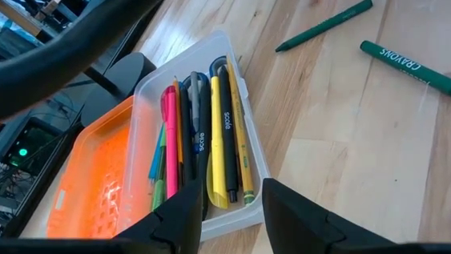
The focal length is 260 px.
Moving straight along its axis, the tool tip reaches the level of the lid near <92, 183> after 21.3 centimetres.
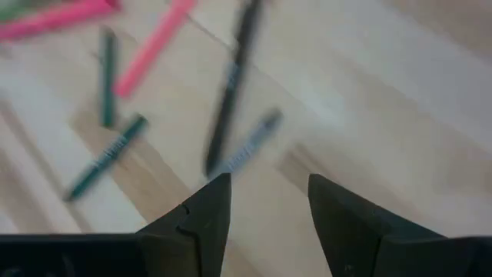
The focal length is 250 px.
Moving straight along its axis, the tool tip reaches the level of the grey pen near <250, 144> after 6.0 centimetres.
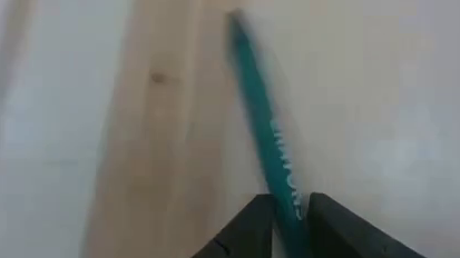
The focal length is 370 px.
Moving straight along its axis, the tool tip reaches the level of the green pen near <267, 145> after 0.9 centimetres.
